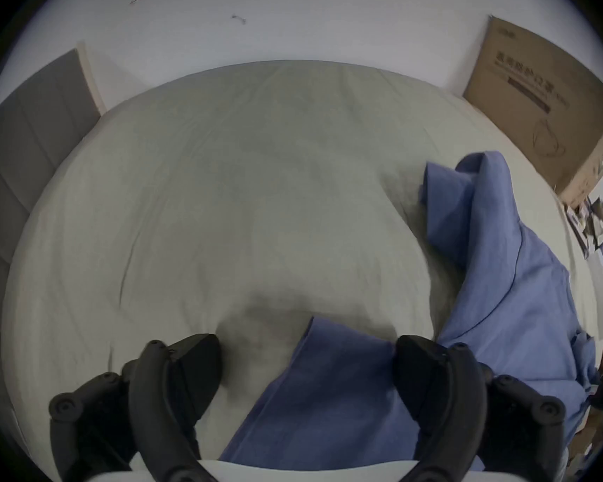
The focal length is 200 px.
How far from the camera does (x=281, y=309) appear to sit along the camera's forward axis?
0.098 metres

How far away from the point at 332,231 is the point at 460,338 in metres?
0.104

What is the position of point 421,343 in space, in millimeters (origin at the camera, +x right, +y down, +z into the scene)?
(54, 46, 71)

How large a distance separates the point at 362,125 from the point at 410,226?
14.6cm

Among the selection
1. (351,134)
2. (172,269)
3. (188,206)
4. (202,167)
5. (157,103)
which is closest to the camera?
(172,269)

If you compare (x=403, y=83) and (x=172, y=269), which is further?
(x=403, y=83)

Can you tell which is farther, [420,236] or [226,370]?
[420,236]

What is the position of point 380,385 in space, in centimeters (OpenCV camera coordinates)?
(4.0, 7.5, 7.9)

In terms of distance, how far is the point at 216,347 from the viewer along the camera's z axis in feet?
0.269

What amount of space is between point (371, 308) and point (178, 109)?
0.376 m

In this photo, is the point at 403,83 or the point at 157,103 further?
the point at 403,83

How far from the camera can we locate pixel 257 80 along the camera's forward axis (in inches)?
11.81

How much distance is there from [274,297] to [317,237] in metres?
0.044

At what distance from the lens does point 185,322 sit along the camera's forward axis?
90 millimetres

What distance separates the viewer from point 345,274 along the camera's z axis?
0.109 metres

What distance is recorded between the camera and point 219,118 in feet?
0.672

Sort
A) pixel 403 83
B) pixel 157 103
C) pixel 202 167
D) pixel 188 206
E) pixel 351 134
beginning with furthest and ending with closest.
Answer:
pixel 403 83 → pixel 157 103 → pixel 351 134 → pixel 202 167 → pixel 188 206

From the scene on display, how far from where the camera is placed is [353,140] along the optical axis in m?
0.181

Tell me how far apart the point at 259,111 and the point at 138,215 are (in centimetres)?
18.1

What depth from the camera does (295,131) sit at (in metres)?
0.184

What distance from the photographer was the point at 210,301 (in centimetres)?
9.7

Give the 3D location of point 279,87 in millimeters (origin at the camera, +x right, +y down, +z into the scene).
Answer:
(-39, -259, 271)

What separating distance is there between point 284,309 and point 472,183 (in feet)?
0.467
